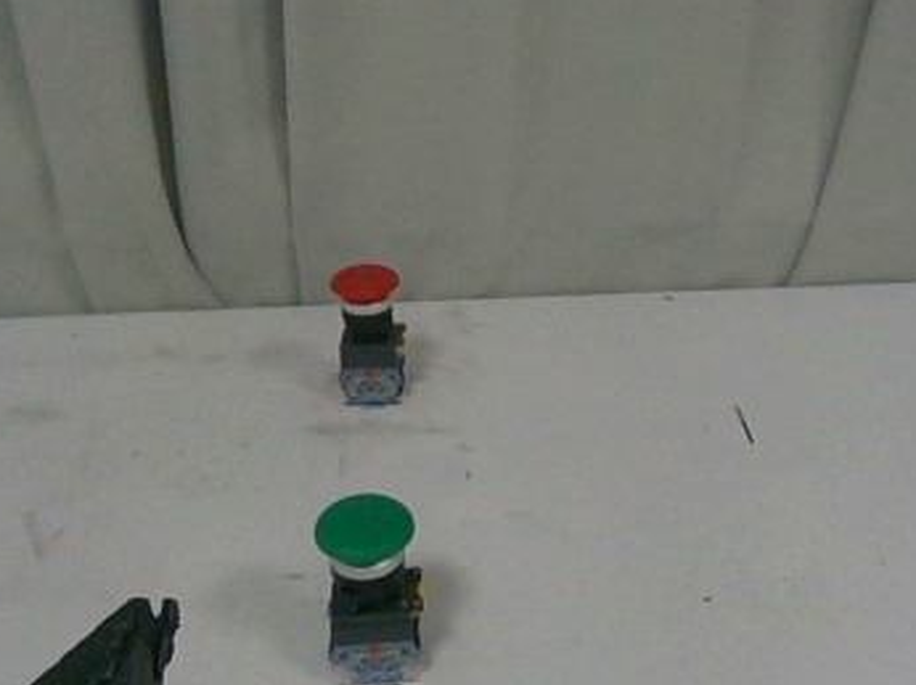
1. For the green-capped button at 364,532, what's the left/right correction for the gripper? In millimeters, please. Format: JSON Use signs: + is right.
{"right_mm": -48}
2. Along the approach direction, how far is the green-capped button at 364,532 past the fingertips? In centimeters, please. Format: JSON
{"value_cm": 23.4}
